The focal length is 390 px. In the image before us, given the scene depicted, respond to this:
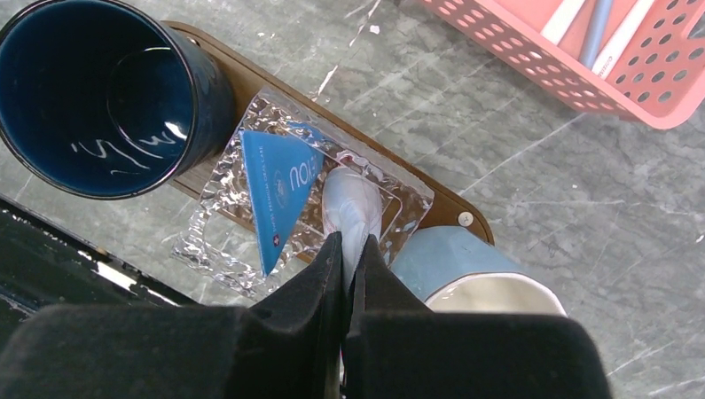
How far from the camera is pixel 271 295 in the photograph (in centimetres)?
8.8

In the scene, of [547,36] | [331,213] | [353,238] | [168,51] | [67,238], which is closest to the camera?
[353,238]

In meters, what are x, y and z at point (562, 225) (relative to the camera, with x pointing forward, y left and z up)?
(0.313, -0.175, -0.022)

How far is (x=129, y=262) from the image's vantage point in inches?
12.18

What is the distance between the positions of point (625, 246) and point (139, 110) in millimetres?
389

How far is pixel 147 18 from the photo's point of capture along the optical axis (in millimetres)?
167

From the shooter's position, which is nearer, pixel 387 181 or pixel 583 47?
pixel 387 181

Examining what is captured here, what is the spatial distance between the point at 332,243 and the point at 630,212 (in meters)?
0.30

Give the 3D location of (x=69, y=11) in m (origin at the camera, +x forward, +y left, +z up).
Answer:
(0.170, 0.123, 0.082)

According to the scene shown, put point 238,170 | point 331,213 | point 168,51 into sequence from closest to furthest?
1. point 331,213
2. point 238,170
3. point 168,51

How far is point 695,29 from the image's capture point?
11.07 inches

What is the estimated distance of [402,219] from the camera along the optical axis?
0.20m

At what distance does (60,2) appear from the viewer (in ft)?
0.54

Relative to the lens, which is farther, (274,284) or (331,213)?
(274,284)

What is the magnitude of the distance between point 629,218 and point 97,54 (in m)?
0.40

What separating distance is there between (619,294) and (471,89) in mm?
227

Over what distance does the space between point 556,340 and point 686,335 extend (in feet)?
1.45

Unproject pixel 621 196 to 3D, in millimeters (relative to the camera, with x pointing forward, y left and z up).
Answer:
(309, -224, 3)

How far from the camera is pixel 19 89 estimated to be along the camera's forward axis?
0.18 metres

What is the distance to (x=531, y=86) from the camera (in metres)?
0.29

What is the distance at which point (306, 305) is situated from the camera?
0.08 meters

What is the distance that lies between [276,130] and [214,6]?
5.78 inches

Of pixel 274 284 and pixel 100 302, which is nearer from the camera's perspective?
pixel 274 284
